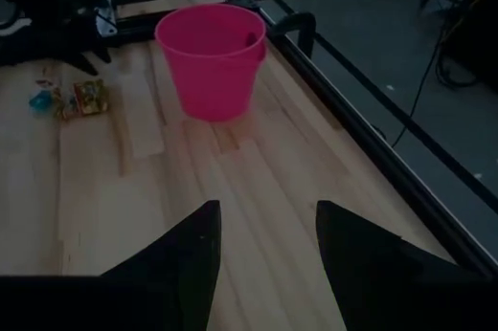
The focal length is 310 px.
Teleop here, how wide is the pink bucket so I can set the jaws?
Approximately 5.1 inches.
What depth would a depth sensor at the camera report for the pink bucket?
Approximately 18.7 inches.
